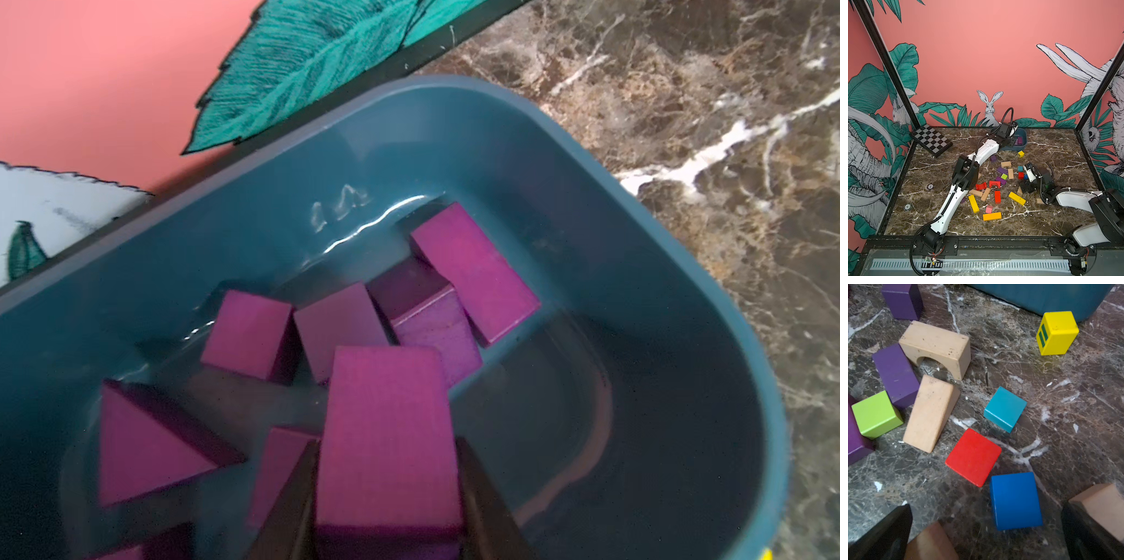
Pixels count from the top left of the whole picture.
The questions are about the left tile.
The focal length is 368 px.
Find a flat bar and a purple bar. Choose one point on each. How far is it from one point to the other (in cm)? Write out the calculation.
Flat bar: pixel (474, 271), depth ~ 16.6 cm
Purple bar: pixel (386, 431), depth ~ 8.2 cm
Gap in the image plane ~ 4.8 cm
Depth gap = 16.6 - 8.2 = 8.4 cm
Total distance = sqrt(gap in the image plane**2 + depth gap**2) = sqrt(4.8**2 + 8.4**2) = 9.7 cm
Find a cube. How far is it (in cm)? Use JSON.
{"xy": [250, 339], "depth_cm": 14.4}
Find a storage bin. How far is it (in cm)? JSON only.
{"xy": [525, 157], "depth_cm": 14.3}
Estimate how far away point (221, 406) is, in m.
0.163
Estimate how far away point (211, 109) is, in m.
0.223
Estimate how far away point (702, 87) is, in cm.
21.6
